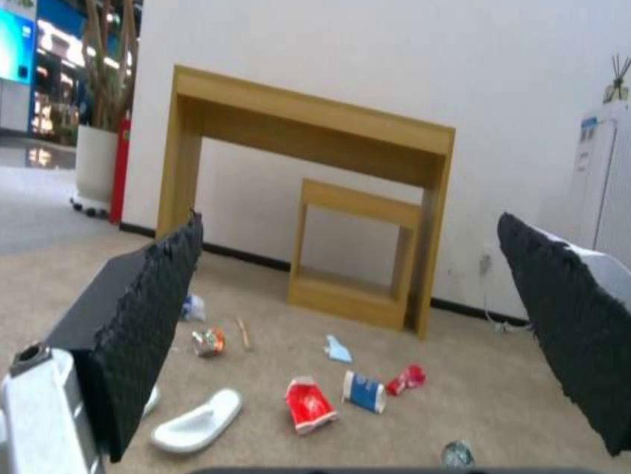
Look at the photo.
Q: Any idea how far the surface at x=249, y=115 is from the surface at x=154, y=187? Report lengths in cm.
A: ~83.5 centimeters
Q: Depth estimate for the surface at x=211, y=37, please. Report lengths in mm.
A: ~2220 millimeters
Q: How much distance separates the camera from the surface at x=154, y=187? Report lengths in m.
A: ~2.293 meters
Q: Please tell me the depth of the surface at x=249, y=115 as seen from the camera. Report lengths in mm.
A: ~1854 millimeters
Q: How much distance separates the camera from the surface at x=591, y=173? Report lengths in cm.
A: ~172.3 centimeters
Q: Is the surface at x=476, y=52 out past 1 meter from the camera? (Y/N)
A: Y
